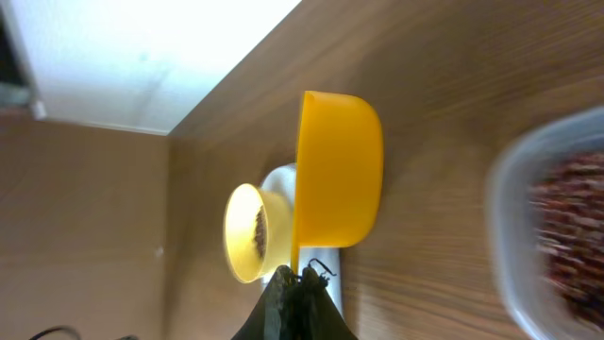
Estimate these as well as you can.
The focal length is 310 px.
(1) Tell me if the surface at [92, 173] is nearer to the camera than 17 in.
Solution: nope
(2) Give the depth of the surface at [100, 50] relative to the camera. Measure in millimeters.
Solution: 589
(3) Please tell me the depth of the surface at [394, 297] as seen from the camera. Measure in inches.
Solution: 11.6
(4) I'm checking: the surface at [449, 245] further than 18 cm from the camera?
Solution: yep
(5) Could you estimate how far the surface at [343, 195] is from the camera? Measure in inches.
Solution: 4.1
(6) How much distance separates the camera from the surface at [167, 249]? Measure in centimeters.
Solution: 100.7
